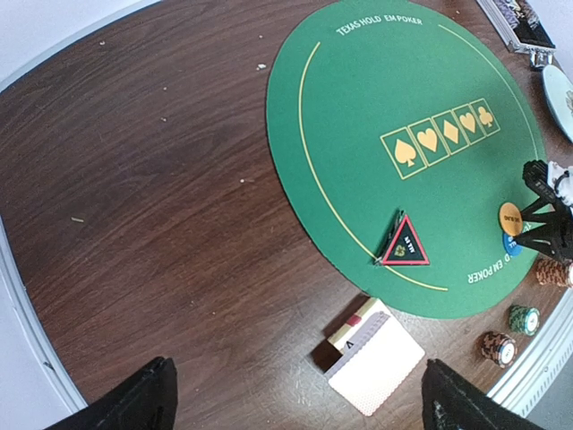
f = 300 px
Approach-axis distance from fingertips to the orange disc, please. Reply in plain English.
The orange disc lies ahead of the gripper tips, along the gripper axis, by 10.7 in.
So is the orange disc left of the fingers, or right of them? Reply in plain English.
With respect to the fingers, the orange disc is located on the right.
